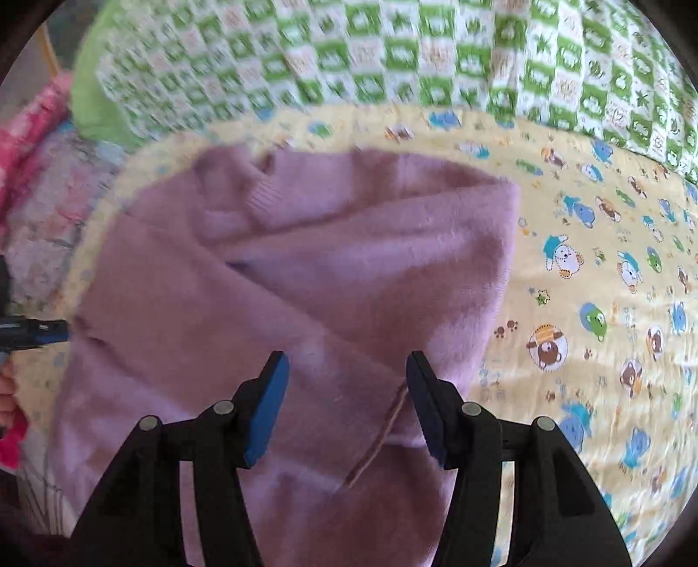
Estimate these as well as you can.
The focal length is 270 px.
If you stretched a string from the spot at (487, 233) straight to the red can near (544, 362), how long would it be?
Not in this picture.
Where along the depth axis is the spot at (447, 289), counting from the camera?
14.8 cm.
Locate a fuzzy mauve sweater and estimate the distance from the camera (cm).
(305, 278), 17.8 cm
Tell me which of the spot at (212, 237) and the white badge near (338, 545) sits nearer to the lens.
Can't see any white badge.
